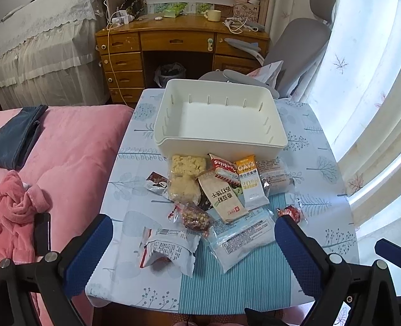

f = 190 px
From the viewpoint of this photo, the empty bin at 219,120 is 22.5 in away.
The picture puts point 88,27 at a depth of 38.8 in.
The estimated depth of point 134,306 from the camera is 11.0 in.
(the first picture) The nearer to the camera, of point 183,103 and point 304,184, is point 304,184.
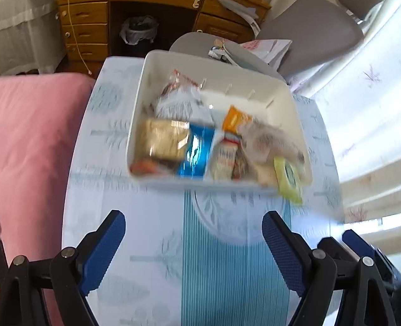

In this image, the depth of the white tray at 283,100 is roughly 15.7 in.
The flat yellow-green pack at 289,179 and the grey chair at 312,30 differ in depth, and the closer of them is the flat yellow-green pack.
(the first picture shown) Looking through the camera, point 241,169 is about 16.9 in away.
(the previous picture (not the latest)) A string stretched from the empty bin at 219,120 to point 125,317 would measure 40.6 in.
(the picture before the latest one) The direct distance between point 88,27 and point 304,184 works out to 62.7 in.
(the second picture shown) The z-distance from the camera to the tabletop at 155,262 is 10.6 in.
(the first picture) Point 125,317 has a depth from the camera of 27.8 in.
